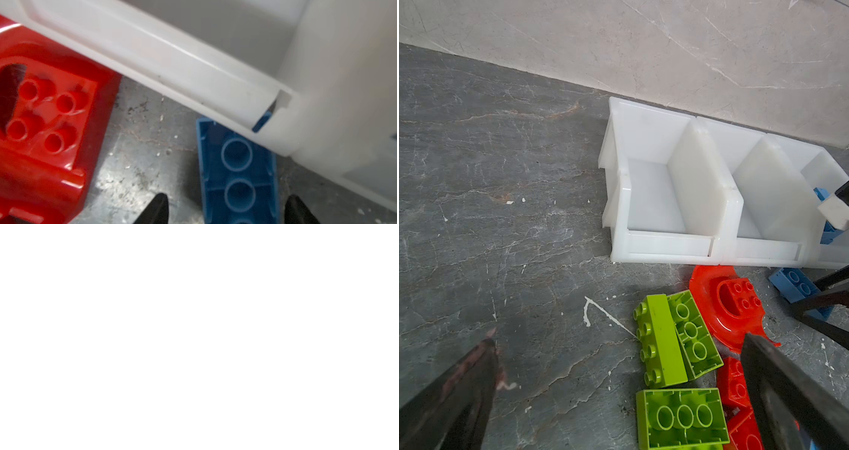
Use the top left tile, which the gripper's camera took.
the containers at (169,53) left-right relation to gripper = left
